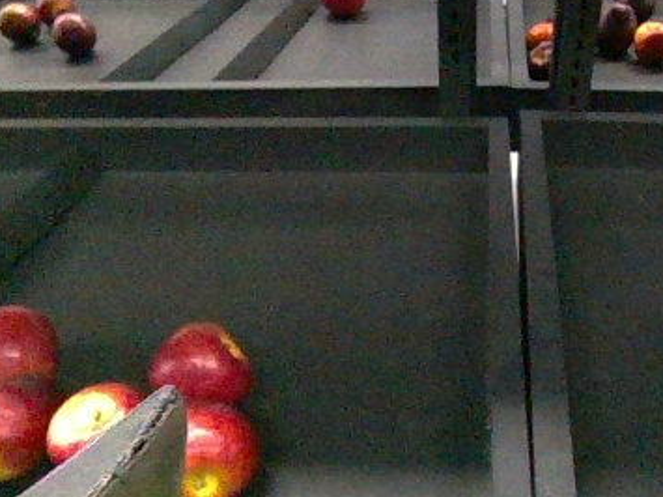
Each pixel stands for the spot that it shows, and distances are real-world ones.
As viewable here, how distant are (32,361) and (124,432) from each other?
62.9 cm

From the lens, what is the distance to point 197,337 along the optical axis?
0.643m

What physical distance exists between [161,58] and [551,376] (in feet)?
3.330

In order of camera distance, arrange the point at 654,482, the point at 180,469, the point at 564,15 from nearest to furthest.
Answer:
the point at 180,469
the point at 654,482
the point at 564,15

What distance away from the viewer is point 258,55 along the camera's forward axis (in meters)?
1.339

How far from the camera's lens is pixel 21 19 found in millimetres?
1473

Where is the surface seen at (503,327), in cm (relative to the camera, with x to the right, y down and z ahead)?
(14.8, 6.8, 62.7)

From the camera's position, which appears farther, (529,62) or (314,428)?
(529,62)

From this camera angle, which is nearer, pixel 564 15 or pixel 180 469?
pixel 180 469

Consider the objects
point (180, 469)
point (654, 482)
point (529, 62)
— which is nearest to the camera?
point (180, 469)

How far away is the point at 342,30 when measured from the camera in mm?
1486

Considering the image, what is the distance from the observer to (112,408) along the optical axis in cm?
58.0

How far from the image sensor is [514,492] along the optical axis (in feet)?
1.593

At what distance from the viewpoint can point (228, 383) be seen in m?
0.620

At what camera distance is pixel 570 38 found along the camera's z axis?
901 mm

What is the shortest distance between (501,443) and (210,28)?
3.986ft

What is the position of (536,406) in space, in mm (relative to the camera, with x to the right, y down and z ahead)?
(154, 118, 542)

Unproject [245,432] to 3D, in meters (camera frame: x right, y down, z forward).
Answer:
(-0.063, 0.139, 0.572)

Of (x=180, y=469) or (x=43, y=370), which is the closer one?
(x=180, y=469)

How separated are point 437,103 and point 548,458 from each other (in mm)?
612

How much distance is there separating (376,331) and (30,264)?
40.9cm

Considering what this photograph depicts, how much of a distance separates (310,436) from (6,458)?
0.736 feet

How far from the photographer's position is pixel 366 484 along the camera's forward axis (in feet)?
1.826
